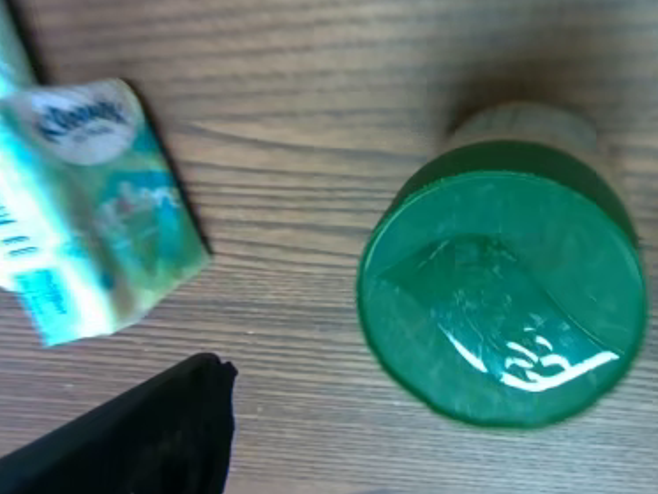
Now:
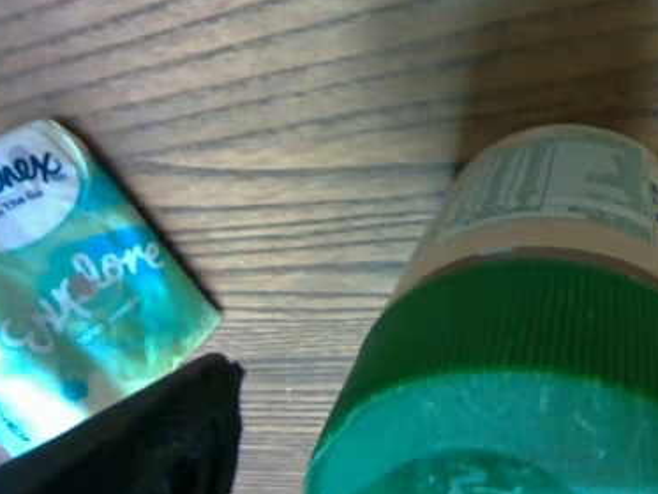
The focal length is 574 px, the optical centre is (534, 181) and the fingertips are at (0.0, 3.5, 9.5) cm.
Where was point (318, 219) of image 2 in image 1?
[312, 187]
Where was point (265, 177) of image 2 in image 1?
[279, 149]
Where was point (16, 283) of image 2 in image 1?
[83, 190]
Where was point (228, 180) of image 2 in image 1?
[248, 148]
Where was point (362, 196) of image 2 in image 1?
[352, 173]
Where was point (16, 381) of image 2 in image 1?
[69, 263]
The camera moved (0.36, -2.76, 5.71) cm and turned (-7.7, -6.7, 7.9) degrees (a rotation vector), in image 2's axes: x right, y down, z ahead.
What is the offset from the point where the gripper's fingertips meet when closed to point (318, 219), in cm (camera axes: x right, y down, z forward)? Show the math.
Same point in image 1: (312, 187)
Lens distortion: small
Corrected for the turn = (312, 187) rotated by (7.7, 6.7, -7.9) degrees = (383, 136)
Shift in y = 136 - 219 = -83 px
Pixels from centre = 136 - 181 = -45 px
Depth = (focal length * move down - pixels from centre * move ahead) / shift = (574 * (-2.76) - (-45) * 5.71) / (-83) = (-1584.24 - (-256.95)) / (-83) = -1327.29 / (-83) = 16.0 cm
Right of the camera = (x - centre x) * depth / focal length = (318 - 534) * 16.0 / 574 = -6.0 cm
Down from the camera = (y - centre y) * depth / focal length = (219 - 181) * 16.0 / 574 = 1.1 cm
Offset = (right, down, depth) - fingertips = (-6.0, 1.1, 16.0) - (0.0, 3.5, 9.5) = (-6.0, -2.4, 6.5) cm
Would the fingertips close on that exact spot? no
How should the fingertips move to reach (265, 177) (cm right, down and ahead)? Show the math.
Same point in image 1: (279, 149)
Lens distortion: small
Corrected for the turn = (279, 149) rotated by (7.7, 6.7, -7.9) degrees = (346, 104)
Shift in x = 346 - 265 = 81 px
Pixels from centre = 346 - 534 = -188 px
Depth = (focal length * move right - pixels from centre * move ahead) / shift = (574 * 0.36 - (-188) * 5.71) / 81 = (206.64 - (-1073.48)) / 81 = 1280.12 / 81 = 15.8 cm
Right of the camera = (x - centre x) * depth / focal length = (265 - 534) * 15.8 / 574 = -7.4 cm
Down from the camera = (y - centre y) * depth / focal length = (177 - 181) * 15.8 / 574 = -0.1 cm
Offset = (right, down, depth) - fingertips = (-7.4, -0.1, 15.8) - (0.0, 3.5, 9.5) = (-7.4, -3.6, 6.3) cm
Would the fingertips close on that exact spot? no
